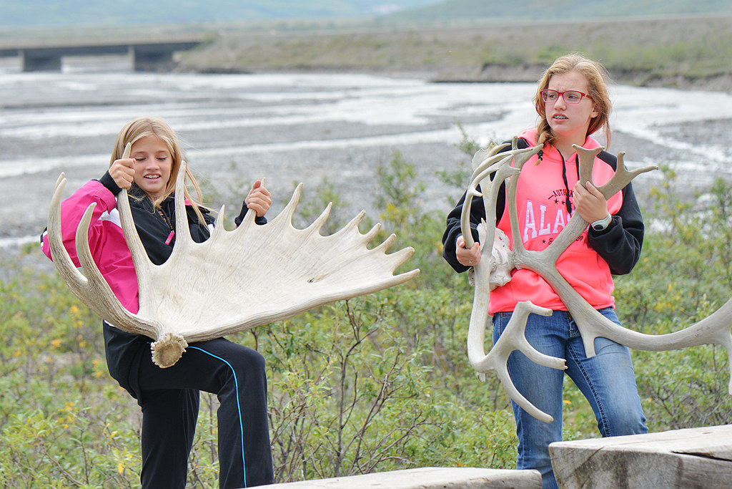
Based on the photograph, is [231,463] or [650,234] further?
[650,234]

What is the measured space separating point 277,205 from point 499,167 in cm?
2007

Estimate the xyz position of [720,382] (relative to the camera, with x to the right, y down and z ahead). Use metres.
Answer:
(2.21, 0.86, 9.74)

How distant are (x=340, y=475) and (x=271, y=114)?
47.6 metres

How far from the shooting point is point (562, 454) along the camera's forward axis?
5152mm

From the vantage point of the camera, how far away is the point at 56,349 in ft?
49.8

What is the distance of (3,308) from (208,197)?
93.5 inches

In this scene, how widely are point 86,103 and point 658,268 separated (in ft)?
175

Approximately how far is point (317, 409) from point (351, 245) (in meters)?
1.52

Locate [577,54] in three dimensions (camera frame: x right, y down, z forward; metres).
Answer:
(0.93, -0.83, 6.89)

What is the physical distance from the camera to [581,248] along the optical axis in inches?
249

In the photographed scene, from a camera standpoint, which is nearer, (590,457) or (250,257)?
(590,457)

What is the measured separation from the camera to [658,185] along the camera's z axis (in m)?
26.6

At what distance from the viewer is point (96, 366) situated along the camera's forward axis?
13.3 metres

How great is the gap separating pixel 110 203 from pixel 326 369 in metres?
2.58

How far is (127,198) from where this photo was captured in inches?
245

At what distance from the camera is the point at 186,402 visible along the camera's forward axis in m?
6.73

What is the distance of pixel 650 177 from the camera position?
28969 mm

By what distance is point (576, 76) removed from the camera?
21.2ft

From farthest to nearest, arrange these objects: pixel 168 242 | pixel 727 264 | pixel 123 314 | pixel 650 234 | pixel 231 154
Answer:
pixel 231 154 > pixel 650 234 > pixel 727 264 > pixel 168 242 > pixel 123 314

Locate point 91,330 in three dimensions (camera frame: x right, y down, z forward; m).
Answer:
(-2.68, 0.84, 15.27)

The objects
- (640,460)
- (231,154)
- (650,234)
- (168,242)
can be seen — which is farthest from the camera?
(231,154)

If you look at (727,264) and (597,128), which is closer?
(597,128)
